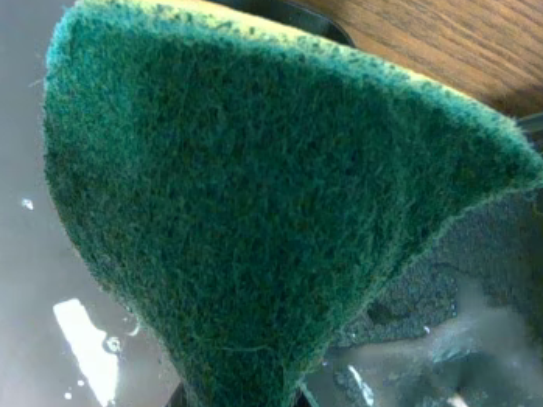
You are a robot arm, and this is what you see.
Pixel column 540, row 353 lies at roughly 28.3 centimeters from the camera.
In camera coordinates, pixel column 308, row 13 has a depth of 20.1 centimeters.
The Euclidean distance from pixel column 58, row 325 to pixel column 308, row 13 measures 18.2 centimeters.
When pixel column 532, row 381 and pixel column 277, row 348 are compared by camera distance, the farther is pixel column 532, row 381.
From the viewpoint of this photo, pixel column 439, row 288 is 26.6 centimeters away.
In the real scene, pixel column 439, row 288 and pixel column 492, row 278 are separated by 2.9 centimeters, point to point.
